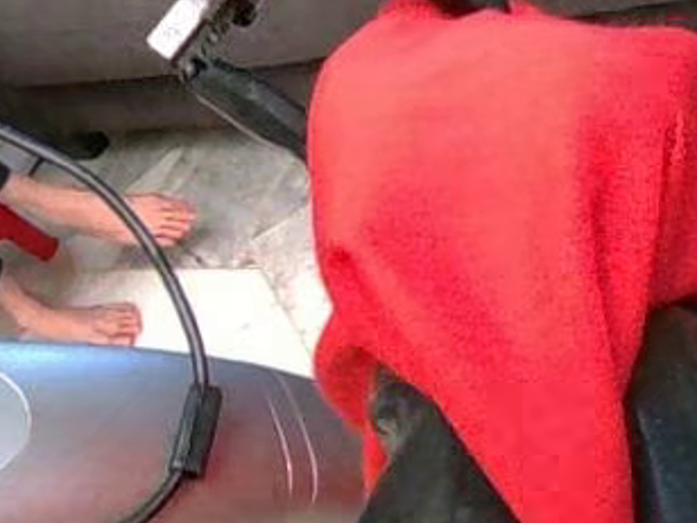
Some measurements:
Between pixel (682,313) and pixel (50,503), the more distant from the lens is pixel (50,503).
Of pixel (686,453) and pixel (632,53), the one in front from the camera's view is pixel (686,453).
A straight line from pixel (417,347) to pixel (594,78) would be 0.034 m long.
